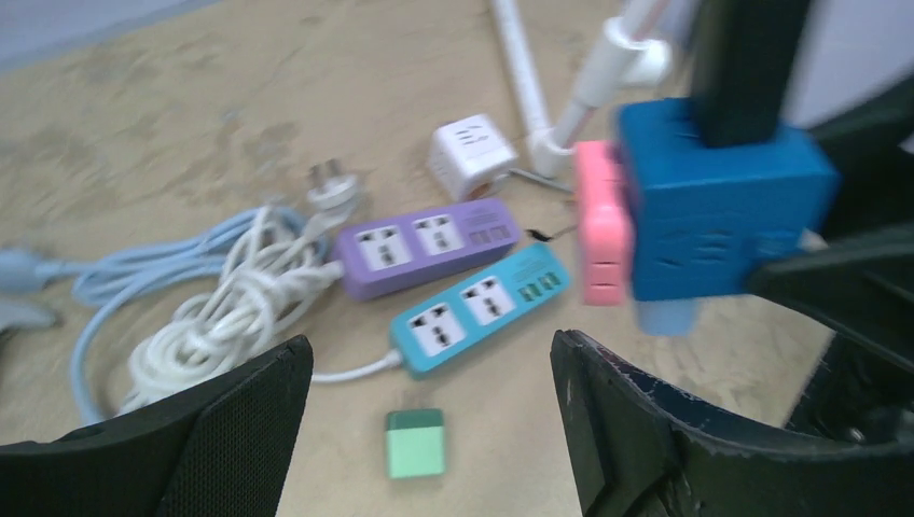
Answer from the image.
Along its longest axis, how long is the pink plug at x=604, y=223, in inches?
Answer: 2.8 inches
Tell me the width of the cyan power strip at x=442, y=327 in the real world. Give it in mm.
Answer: 49 millimeters
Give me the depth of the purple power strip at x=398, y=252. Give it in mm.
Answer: 352 millimeters
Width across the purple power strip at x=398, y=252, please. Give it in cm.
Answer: 5.7 centimeters
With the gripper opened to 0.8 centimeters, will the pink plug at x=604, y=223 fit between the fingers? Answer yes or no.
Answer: No
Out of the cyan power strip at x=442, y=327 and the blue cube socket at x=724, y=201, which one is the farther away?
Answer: The cyan power strip
